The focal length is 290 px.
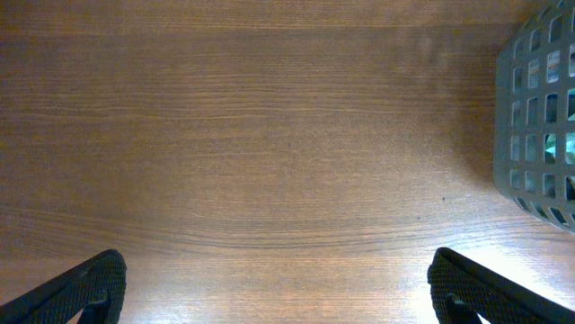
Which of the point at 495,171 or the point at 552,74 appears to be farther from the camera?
the point at 495,171

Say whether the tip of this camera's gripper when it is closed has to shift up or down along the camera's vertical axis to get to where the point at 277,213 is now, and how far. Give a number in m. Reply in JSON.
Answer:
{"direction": "down", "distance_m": 0.029}

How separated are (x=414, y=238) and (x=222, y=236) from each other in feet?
0.780

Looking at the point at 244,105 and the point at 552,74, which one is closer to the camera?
the point at 552,74

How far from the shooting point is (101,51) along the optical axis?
357 millimetres

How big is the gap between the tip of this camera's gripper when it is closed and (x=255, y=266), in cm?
28.7

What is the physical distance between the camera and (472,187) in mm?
355

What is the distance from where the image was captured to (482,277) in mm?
76

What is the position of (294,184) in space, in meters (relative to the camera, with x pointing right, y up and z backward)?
(0.007, -0.027, -0.358)

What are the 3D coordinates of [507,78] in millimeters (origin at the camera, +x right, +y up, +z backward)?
(249, 96, -329)

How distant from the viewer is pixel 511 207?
35.5cm

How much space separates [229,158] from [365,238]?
0.636ft

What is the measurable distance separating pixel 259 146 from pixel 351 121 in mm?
116

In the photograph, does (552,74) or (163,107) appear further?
(163,107)

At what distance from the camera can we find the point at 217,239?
0.363 metres

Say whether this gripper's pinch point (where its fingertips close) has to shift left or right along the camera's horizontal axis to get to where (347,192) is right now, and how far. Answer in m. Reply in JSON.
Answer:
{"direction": "right", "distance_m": 0.073}

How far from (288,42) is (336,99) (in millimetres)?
89

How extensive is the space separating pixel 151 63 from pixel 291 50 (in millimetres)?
173

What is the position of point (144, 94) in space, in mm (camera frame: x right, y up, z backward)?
(-178, 85, -358)

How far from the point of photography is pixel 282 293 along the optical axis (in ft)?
1.193

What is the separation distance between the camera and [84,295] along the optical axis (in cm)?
7.4

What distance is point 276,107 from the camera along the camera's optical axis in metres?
0.355

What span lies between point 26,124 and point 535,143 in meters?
0.575

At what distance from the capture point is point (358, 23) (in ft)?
1.148

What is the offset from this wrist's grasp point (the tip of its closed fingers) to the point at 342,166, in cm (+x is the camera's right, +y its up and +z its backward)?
(6.7, 3.0, -26.1)
